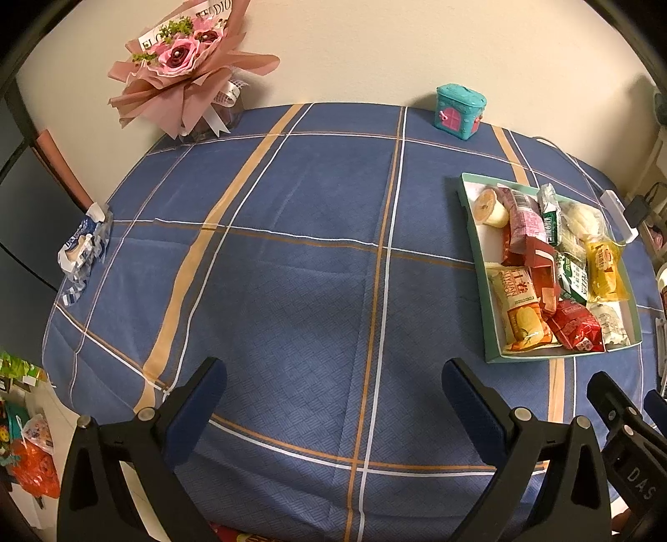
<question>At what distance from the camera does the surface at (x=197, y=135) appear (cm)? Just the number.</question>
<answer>44.4</answer>
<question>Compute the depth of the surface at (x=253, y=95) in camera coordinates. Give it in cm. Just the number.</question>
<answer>46.2</answer>
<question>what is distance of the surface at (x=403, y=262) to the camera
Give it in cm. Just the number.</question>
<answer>25.7</answer>
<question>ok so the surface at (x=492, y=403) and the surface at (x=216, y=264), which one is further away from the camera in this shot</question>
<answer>surface at (x=216, y=264)</answer>
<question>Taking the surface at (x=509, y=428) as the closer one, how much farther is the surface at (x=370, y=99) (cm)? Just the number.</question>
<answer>37.8</answer>
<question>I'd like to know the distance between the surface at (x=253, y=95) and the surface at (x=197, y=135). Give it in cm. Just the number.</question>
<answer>16.3</answer>
